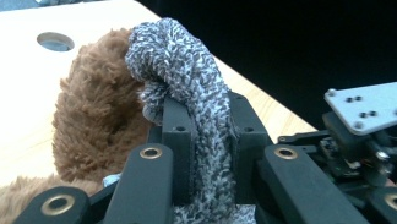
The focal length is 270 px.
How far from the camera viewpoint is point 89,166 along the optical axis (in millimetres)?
159

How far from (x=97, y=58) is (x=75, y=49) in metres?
0.267

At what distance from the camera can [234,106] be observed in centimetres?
10.0

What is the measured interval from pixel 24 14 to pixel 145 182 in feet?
1.432

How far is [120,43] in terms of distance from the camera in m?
0.145

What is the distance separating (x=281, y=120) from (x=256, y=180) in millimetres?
405

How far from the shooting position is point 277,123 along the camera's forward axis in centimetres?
45.5

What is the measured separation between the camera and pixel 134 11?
1.760ft

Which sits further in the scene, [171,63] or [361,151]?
[361,151]

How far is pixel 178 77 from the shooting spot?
0.326ft

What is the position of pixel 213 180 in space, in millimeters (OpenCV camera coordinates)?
(5, 23, 87)

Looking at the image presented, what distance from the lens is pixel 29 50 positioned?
335mm

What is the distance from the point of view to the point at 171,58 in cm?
10.2

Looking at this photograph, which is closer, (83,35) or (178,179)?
(178,179)

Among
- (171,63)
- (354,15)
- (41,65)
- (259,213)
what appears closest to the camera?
(259,213)

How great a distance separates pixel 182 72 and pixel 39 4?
1.859 metres

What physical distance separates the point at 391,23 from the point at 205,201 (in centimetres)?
68.1

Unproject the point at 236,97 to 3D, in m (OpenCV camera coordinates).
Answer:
(0.015, -0.006, 0.109)

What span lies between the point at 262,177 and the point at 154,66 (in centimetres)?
5.8

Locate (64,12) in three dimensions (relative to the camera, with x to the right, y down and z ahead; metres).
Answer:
(-0.222, -0.164, 0.431)

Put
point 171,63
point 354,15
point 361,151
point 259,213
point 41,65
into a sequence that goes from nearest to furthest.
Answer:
point 259,213 → point 171,63 → point 361,151 → point 41,65 → point 354,15

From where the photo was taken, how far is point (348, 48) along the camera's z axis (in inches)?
24.98
